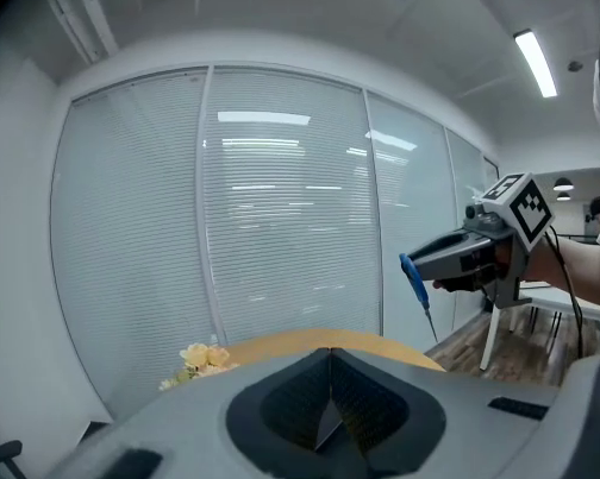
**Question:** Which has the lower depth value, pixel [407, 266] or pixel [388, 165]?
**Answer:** pixel [407, 266]

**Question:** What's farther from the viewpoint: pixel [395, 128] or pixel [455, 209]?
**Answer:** pixel [455, 209]

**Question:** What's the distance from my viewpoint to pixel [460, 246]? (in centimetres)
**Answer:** 15.4

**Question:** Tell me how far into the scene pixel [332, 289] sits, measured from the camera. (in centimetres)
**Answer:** 105.4

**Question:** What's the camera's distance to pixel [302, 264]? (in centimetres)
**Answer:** 101.2

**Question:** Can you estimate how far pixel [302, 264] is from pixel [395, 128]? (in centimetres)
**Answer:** 129.3

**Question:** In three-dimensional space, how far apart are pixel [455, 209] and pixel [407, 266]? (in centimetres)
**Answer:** 189.9

